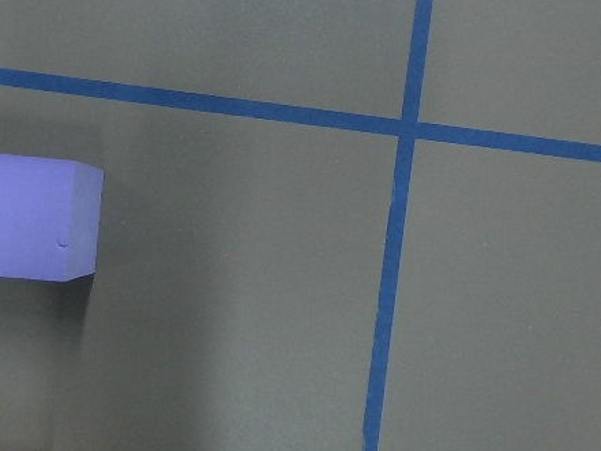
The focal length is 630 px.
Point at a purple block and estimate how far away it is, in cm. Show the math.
Location: (23, 214)
Edges: (17, 276), (28, 157)
Span in pixels = √((28 − 17)² + (276 − 157)²) = 120 px
True span ≈ 5.8 cm
Distance from the camera = focal length × true span ÷ span in pixels = 630 × 5.8 ÷ 120 = 30.4 cm
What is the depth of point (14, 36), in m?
0.371
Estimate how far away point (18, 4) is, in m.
0.372
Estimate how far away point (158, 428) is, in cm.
36.8
